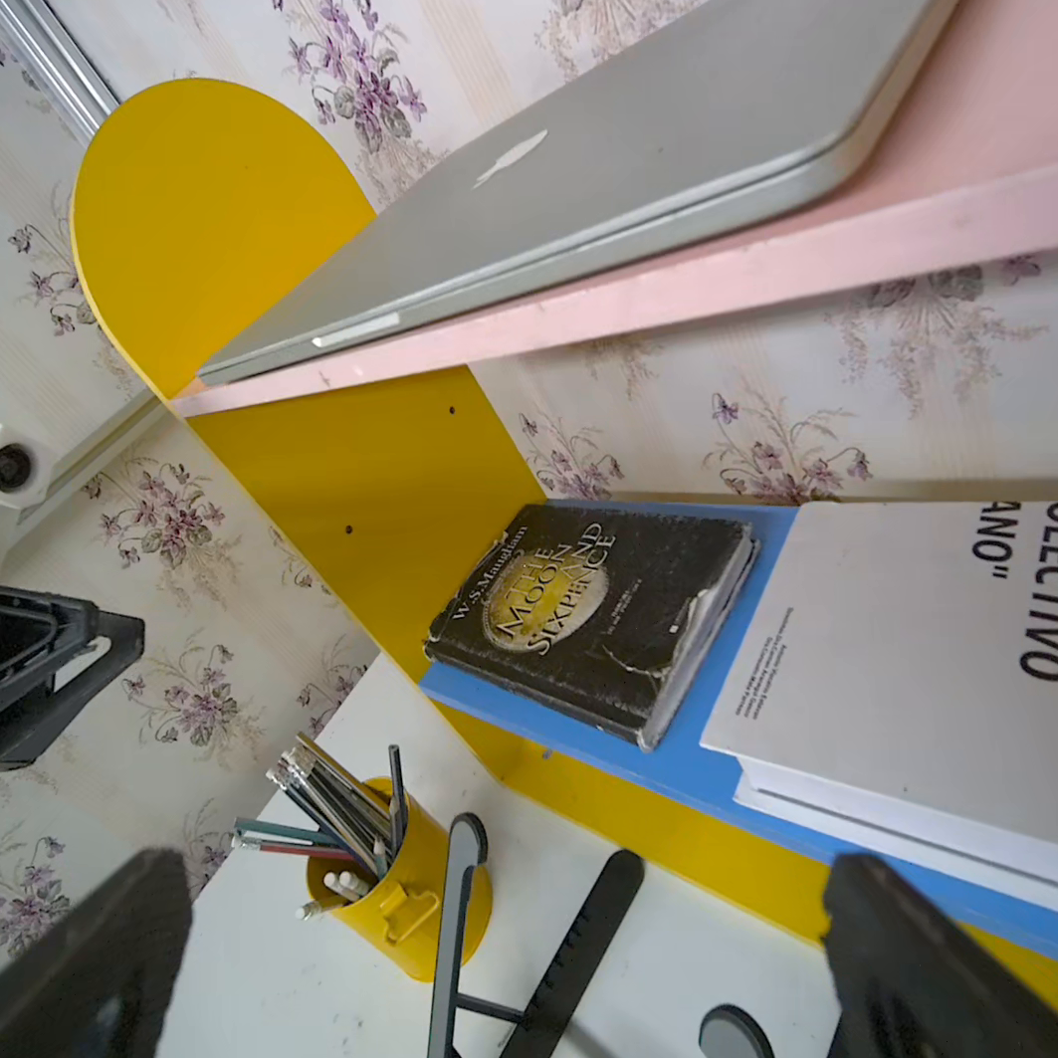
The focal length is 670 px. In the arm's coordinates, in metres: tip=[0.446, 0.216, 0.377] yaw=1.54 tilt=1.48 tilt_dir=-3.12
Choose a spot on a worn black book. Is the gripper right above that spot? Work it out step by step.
Worn black book: at (583, 616)
Where the gripper would land: below the picture
Error right in the picture ~ -0.053 m
Error up in the picture ~ 0.293 m
Picture right, in the arm's axes = (cos(yaw), sin(yaw)) = (cos(1.54), sin(1.54)) = (0.031, 1.000)
Picture up, in the arm's axes = (-sin(yaw), cos(yaw)) = (-1.000, 0.031)
Move = error right * picture right + error up * picture up = -0.053 * (0.031, 1.000) + 0.293 * (-1.000, 0.031) = (-0.295, -0.044) m
New position = tip + move = (0.446, 0.216) + (-0.295, -0.044) = (0.151, 0.172) m
Distance to move = sqrt((-0.295)**2 + (-0.044)**2) = 0.298 m
Lined up (within 0.02 m)? 0.298 >= 0.02, so no
